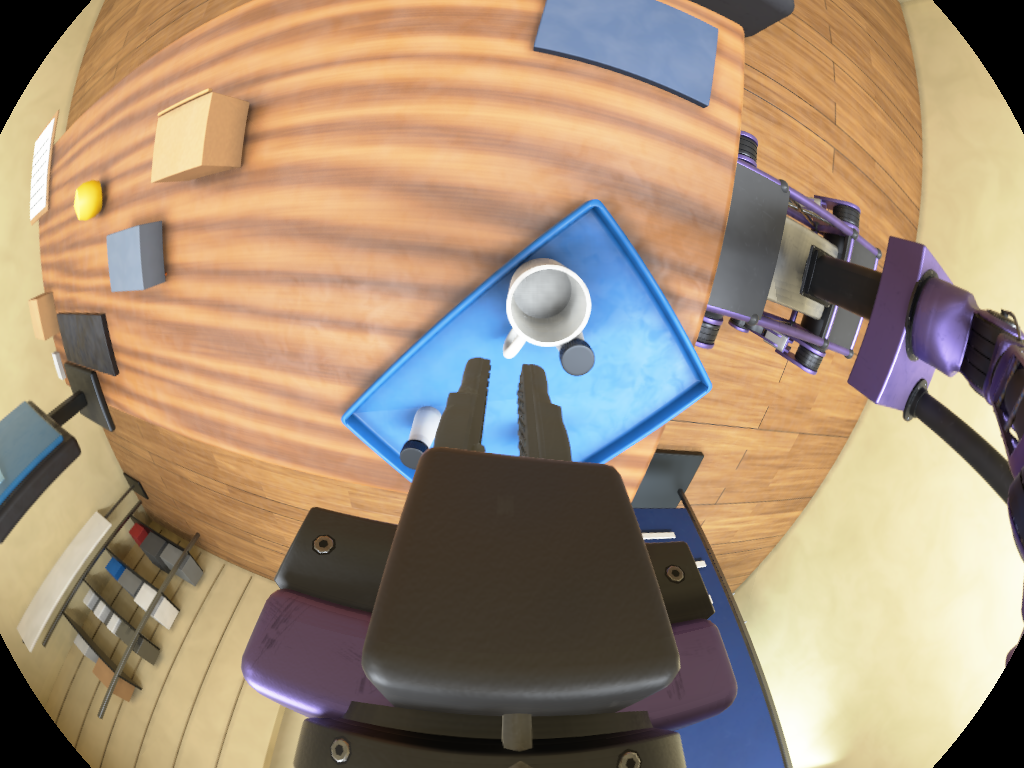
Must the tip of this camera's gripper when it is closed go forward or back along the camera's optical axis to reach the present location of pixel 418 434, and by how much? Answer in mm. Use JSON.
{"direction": "forward", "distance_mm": 238}

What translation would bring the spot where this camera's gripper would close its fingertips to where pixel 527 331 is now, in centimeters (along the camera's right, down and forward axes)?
(1.9, -4.9, 17.4)

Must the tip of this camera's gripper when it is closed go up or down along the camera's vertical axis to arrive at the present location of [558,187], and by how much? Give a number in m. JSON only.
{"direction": "up", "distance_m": 0.219}

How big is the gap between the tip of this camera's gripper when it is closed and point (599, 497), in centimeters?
12.7

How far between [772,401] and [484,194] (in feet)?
5.415

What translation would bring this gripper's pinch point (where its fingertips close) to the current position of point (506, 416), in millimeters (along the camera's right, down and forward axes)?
(-4, 48, 301)

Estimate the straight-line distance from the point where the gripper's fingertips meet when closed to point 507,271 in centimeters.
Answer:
22.2

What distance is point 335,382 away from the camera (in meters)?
0.455

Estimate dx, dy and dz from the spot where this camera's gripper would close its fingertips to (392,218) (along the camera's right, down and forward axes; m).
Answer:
(-0.138, -0.192, 0.189)

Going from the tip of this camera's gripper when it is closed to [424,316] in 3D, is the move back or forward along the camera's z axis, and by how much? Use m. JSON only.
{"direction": "forward", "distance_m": 0.245}

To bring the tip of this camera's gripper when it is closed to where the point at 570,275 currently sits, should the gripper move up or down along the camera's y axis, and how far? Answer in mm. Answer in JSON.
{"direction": "up", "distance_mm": 105}

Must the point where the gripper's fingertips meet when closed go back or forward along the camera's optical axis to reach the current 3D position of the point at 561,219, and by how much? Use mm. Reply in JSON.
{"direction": "forward", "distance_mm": 185}

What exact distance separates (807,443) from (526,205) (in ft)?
6.916

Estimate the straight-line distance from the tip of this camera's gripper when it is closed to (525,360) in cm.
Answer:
26.5

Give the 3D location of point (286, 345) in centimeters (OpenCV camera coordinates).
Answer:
(-33.2, -5.7, 42.8)

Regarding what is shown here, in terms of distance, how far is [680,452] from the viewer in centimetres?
141.8

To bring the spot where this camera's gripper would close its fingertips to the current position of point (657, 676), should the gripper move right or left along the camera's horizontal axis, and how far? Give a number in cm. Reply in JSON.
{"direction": "right", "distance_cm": 1.8}

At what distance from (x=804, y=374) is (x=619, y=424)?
1513mm

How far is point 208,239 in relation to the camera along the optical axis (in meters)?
0.346

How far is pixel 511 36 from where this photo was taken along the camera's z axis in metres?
0.252
